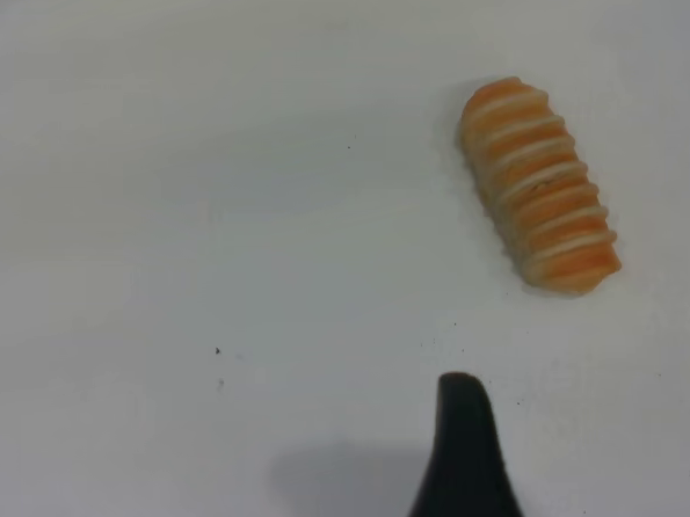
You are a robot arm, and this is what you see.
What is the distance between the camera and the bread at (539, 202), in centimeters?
42.9 centimeters from the camera.
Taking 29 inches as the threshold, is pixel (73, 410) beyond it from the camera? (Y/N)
N.
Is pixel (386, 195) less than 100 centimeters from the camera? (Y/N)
Y.
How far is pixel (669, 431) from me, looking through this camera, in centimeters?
Estimated at 42.6 centimeters.
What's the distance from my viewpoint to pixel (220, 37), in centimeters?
52.0 centimeters, roughly.
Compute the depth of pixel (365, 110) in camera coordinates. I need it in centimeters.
Around 49.7 centimeters.
